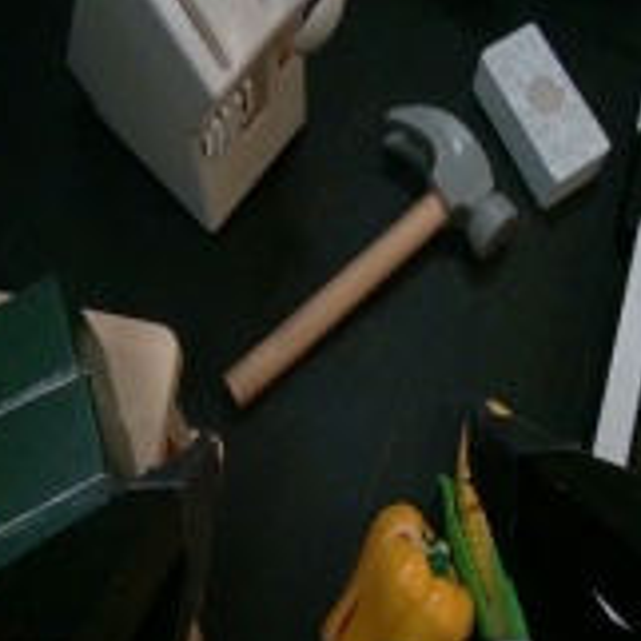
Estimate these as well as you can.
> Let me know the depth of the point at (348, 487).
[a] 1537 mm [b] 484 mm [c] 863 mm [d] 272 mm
d
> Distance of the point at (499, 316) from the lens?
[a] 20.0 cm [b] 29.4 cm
b
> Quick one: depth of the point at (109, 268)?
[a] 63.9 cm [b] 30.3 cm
b
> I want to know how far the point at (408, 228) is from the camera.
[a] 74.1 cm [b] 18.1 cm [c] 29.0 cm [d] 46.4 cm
c
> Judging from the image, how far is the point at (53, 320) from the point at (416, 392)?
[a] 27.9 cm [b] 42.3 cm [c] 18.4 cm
c
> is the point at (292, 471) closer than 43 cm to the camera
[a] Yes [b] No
a
